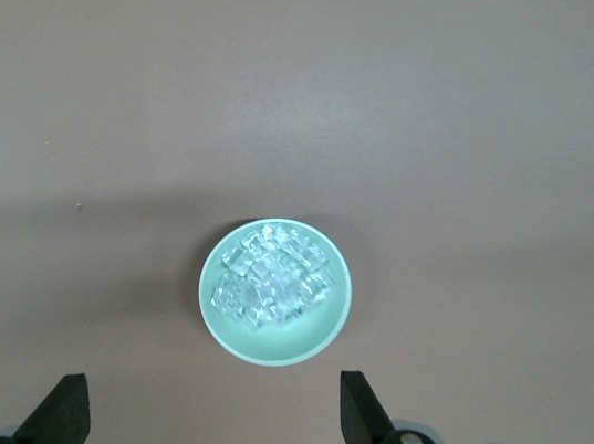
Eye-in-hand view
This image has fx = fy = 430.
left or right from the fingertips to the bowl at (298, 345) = right
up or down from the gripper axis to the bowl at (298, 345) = down
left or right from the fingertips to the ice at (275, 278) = right
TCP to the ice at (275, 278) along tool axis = 9.2 inches
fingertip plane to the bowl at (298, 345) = 8.8 inches
